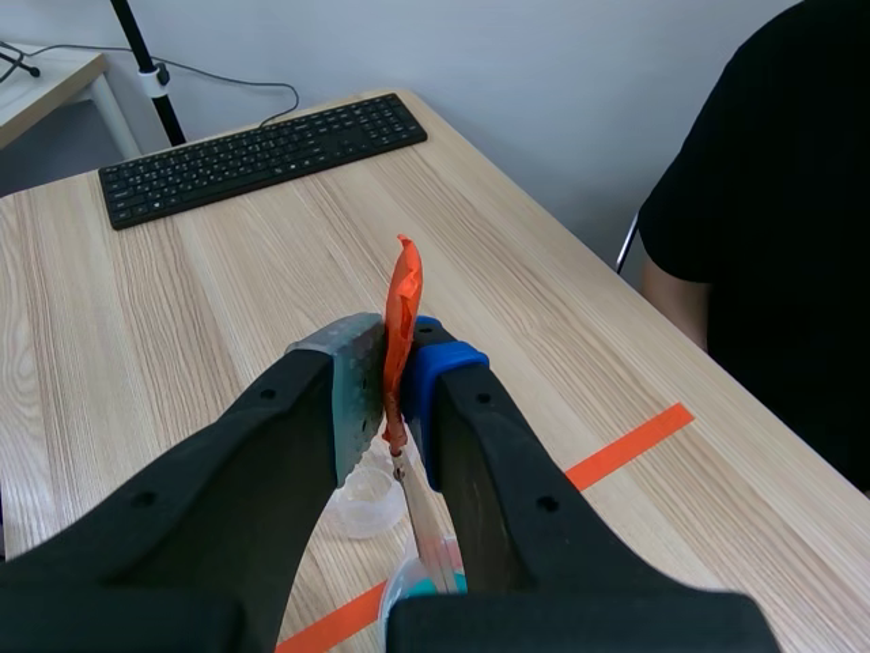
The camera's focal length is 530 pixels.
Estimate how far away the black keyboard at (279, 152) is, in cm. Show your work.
Real size ≈ 41.8 cm
Edge pixels: (104, 201), (412, 116)
Size in the image = √((412 - 104)² + (201 - 116)²) = 320 px
Depth = focal length · real size / size in the image = 530 · 41.8 / 320 = 69.2 cm
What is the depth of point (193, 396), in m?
0.49
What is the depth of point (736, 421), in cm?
47.2
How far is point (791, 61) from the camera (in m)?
0.43
